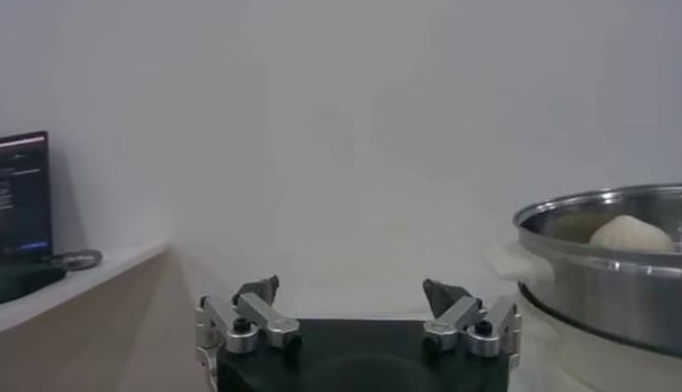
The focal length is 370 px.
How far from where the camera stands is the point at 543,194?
2.220ft

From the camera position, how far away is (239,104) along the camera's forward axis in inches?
27.77

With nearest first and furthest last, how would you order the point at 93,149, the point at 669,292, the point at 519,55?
1. the point at 669,292
2. the point at 519,55
3. the point at 93,149

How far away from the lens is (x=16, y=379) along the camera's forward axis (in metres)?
0.830

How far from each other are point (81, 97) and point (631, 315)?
36.09 inches

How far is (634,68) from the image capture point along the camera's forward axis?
63.3 centimetres

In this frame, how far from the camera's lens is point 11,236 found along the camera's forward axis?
71.3 centimetres

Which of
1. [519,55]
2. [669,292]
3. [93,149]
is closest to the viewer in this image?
[669,292]

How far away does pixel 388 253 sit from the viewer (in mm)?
716

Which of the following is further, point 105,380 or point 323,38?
point 105,380

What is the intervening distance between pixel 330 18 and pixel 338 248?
43.4cm

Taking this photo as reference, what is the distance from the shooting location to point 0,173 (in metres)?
0.722

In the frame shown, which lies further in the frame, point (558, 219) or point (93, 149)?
point (93, 149)

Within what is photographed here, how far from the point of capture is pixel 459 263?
2.312 ft

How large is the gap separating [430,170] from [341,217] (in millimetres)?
191

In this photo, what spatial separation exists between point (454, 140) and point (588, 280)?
423 millimetres

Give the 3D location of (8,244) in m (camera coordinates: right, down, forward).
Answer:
(-0.657, 0.096, 0.712)

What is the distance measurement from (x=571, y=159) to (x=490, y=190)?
15.1 cm

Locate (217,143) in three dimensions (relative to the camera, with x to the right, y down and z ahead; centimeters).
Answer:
(-24.2, -10.4, 71.8)

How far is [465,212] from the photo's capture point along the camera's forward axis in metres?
0.694

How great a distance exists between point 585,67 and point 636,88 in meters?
0.094

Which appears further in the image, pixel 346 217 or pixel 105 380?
pixel 105 380

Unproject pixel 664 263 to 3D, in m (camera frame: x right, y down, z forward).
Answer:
(0.220, 0.046, 0.249)
